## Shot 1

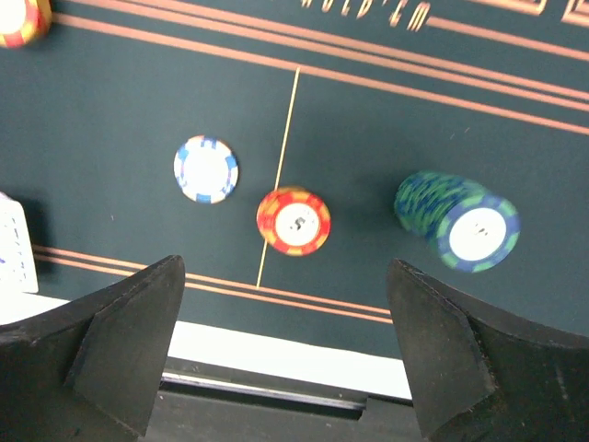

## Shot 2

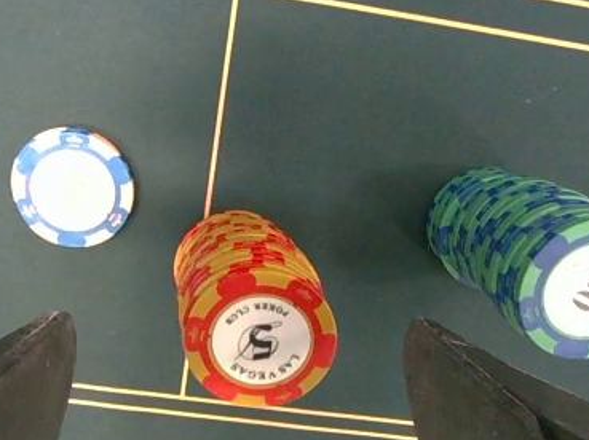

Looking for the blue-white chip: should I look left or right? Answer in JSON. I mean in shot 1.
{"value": "left"}
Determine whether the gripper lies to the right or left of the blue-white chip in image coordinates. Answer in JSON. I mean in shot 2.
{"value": "right"}
